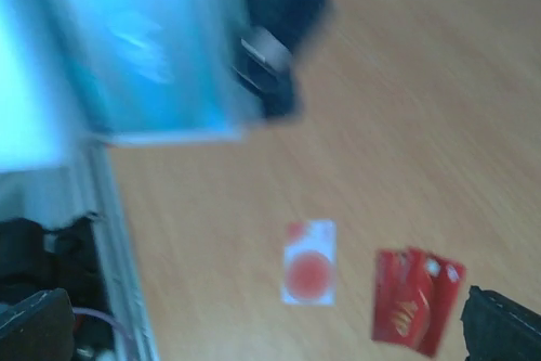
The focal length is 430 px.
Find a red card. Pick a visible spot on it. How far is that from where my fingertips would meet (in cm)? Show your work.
Where the fingertips would meet: at (266, 313), depth ≈ 9.5 cm
Red card: at (417, 282), depth ≈ 39.1 cm
Ahead = object depth − fingertip depth = 39.1 − 9.5 = 29.6 cm
Right of the fingertips ≈ 14.0 cm
Down from the fingertips ≈ 7.6 cm
Total distance = √(ahead² + right² + down²) = √(29.6² + 14.0² + 7.6²) = 33.6 cm
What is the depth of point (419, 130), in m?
0.46
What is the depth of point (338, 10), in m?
0.59
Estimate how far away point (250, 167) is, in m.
0.53
